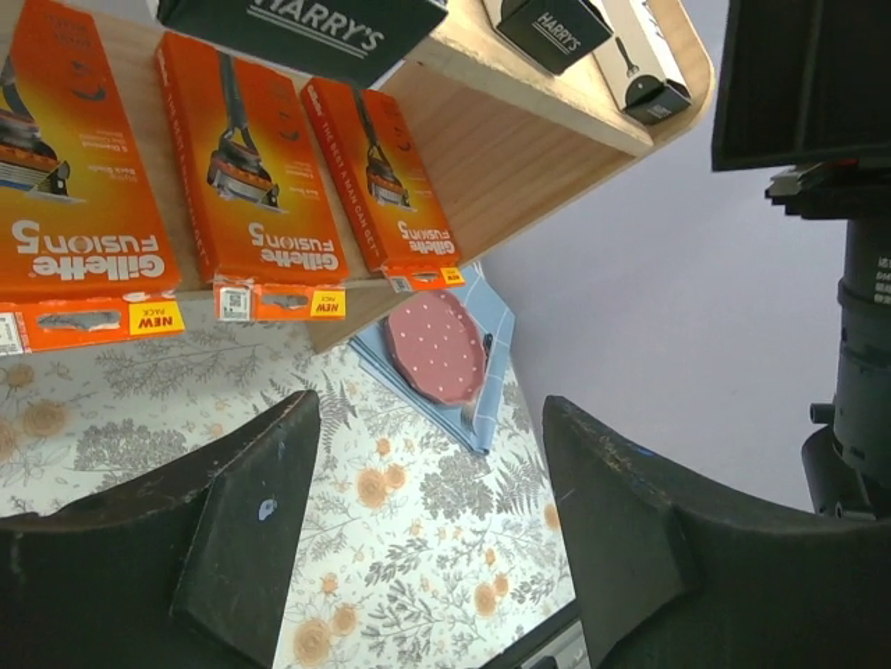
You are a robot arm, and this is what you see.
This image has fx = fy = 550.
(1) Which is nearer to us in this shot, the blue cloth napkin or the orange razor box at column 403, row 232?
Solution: The orange razor box.
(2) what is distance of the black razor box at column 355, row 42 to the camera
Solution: 0.120 m.
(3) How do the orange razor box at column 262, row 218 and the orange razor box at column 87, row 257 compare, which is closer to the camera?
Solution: The orange razor box at column 87, row 257.
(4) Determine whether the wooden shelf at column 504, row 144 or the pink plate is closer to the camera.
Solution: The wooden shelf.
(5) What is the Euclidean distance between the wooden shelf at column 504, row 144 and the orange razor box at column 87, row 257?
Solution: 0.331 m.
